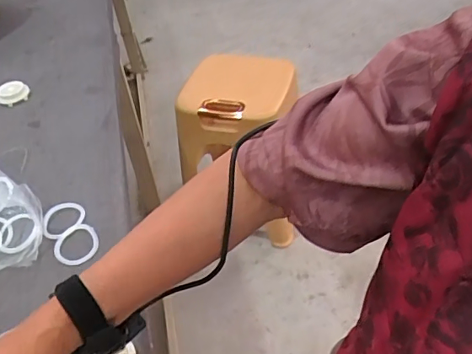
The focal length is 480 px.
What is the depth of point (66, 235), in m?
0.608
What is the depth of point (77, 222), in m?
0.637
